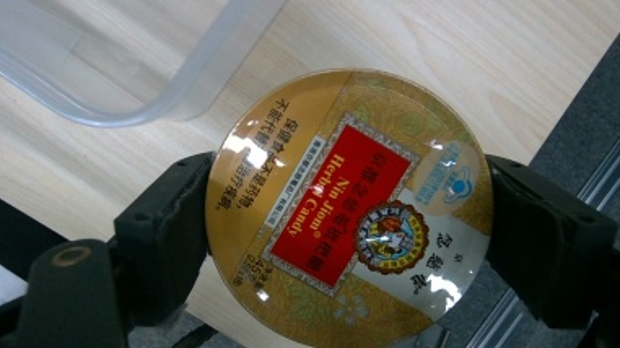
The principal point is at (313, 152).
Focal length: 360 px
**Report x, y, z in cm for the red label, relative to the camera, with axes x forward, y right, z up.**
(7.2, 1.0, -0.3)

